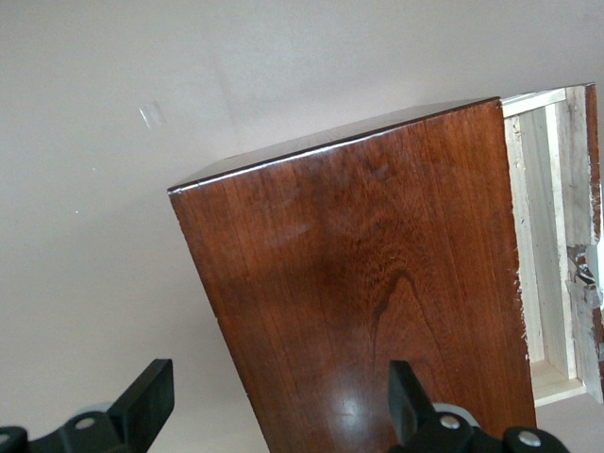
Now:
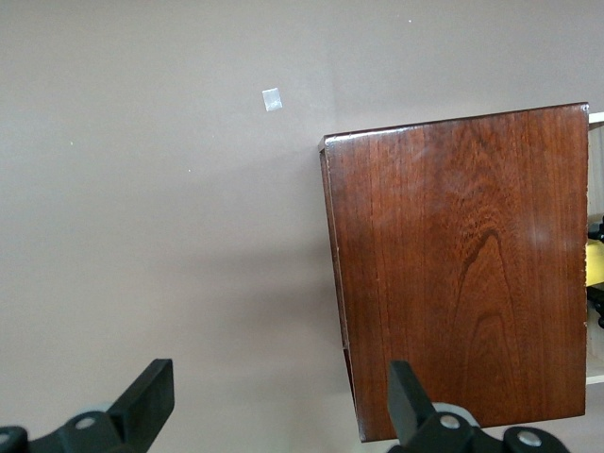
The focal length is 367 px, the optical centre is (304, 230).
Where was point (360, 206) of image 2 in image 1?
[231, 267]
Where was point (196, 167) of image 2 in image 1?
[84, 207]
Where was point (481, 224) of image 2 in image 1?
[387, 266]
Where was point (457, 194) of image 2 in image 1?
[350, 236]
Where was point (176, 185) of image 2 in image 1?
[66, 230]
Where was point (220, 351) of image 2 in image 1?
hidden
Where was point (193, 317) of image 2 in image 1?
[122, 365]
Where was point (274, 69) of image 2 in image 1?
[146, 78]
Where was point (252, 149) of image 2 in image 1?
[143, 177]
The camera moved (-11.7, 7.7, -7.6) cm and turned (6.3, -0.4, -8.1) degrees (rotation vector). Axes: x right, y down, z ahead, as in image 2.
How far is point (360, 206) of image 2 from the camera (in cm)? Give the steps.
In image 1: (231, 267)
Lens distortion: small
With the camera's turn undone = (231, 267) rotated by (-6.3, 0.4, 8.1) degrees = (225, 297)
Shift in x = 225 - 360 = -135 px
Pixels from centre = 225 - 304 = -79 px
Depth = (focal length * move right - pixels from centre * move ahead) / shift = (367 * (-11.7) - (-79) * (-7.6)) / (-135) = (-4293.9 - 600.4) / (-135) = -4894.3 / (-135) = 36.3 cm
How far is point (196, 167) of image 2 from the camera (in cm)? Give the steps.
In image 1: (84, 207)
Lens distortion: small
With the camera's turn undone = (84, 207) rotated by (-6.3, 0.4, 8.1) degrees = (91, 217)
Shift in x = 91 - 196 = -105 px
Pixels from centre = 91 - 304 = -213 px
Depth = (focal length * move right - pixels from centre * move ahead) / shift = (367 * (-11.7) - (-213) * (-7.6)) / (-105) = (-4293.9 - 1618.8) / (-105) = -5912.7 / (-105) = 56.3 cm
